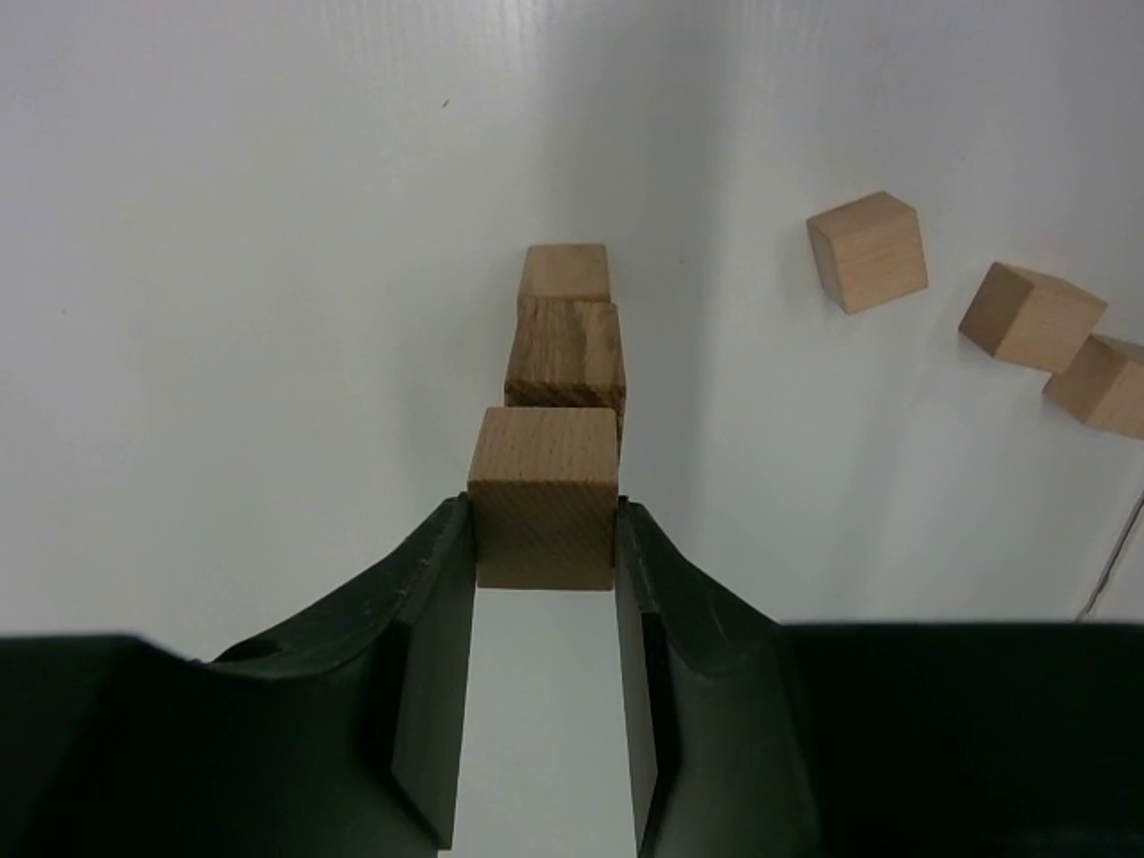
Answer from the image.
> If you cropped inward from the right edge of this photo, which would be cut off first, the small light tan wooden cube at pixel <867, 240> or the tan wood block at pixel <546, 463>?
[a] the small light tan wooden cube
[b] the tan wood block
a
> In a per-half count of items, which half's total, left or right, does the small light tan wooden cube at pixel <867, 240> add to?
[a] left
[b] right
b
